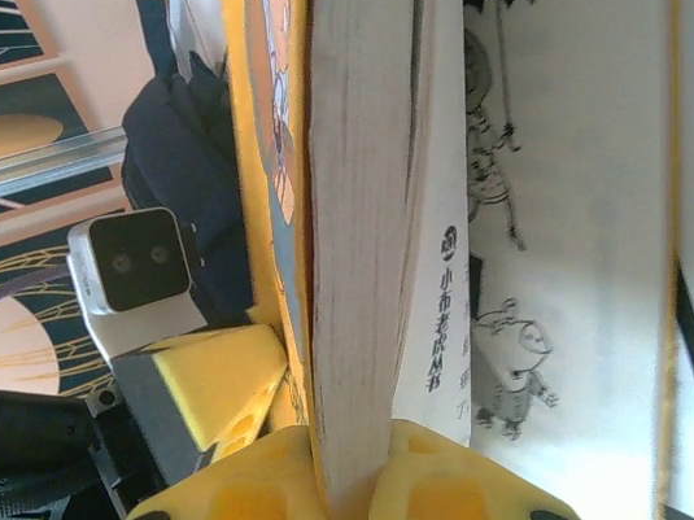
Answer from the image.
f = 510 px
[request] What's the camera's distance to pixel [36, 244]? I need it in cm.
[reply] It's about 73 cm away.
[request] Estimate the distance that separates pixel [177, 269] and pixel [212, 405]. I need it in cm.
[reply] About 10 cm apart.
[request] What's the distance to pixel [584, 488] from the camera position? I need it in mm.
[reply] Roughly 132 mm.
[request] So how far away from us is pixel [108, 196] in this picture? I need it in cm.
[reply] I'd estimate 76 cm.
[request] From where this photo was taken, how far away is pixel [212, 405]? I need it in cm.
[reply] About 15 cm from the camera.
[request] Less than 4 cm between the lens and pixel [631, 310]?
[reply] no
